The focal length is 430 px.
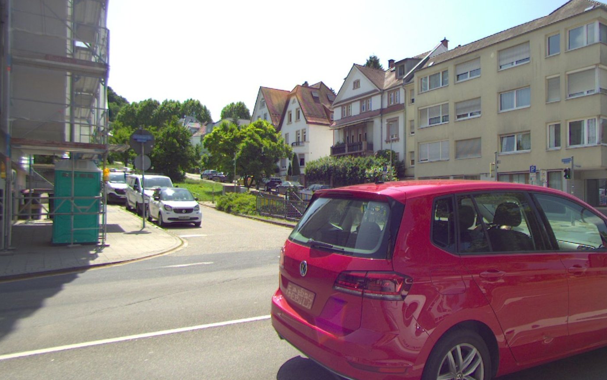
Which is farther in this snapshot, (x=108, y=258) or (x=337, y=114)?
(x=337, y=114)

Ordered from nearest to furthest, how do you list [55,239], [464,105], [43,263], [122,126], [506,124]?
[43,263], [55,239], [506,124], [464,105], [122,126]

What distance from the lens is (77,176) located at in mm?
12030

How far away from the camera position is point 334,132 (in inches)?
2079

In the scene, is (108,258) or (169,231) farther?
(169,231)

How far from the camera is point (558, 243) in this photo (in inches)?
135

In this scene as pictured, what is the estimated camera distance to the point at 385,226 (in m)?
2.69

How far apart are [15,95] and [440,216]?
1057 cm

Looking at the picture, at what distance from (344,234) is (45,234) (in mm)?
13416

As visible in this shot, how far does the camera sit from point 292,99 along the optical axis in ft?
204

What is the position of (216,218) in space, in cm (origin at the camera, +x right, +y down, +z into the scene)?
(-408, 129, 2059)

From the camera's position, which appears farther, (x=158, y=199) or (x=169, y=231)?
(x=158, y=199)

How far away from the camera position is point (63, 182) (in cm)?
1188

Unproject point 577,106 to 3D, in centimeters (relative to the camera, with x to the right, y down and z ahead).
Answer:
(1694, -495, 2580)

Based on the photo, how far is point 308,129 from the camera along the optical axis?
5868 cm

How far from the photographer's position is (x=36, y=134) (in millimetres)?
12639

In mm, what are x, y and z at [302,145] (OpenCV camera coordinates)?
(-103, -5870, 58751)

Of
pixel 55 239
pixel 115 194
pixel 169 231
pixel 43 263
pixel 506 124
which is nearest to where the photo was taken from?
pixel 43 263

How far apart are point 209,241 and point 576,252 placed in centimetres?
1061

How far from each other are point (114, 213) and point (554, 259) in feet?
65.4

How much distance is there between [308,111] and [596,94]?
39.0m

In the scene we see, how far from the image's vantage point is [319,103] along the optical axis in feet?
204

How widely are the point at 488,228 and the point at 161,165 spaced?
4804 cm
